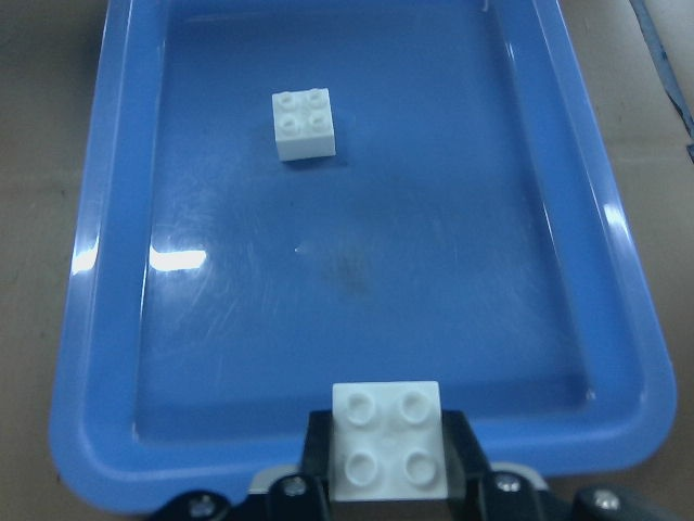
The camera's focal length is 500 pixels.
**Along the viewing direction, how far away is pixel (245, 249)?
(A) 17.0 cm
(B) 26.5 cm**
B

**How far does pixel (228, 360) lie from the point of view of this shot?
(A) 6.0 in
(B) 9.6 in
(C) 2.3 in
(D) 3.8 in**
B

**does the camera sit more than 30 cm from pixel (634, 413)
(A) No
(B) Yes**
A

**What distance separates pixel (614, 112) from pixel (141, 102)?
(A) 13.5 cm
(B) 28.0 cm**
B

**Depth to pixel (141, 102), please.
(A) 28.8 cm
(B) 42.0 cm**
A

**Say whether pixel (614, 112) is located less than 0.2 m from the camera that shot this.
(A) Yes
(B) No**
B

